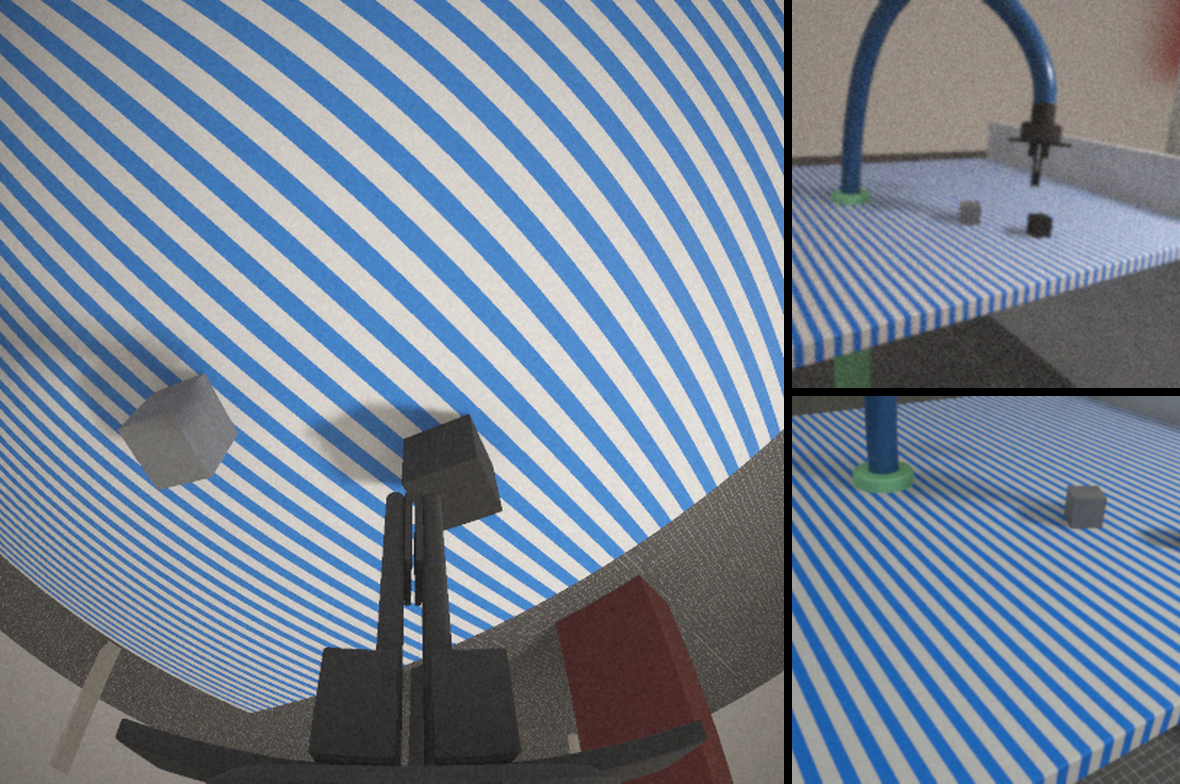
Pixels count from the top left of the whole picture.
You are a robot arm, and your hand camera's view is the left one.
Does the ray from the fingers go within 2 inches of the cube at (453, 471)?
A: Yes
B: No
A
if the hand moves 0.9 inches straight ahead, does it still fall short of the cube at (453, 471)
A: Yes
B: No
A
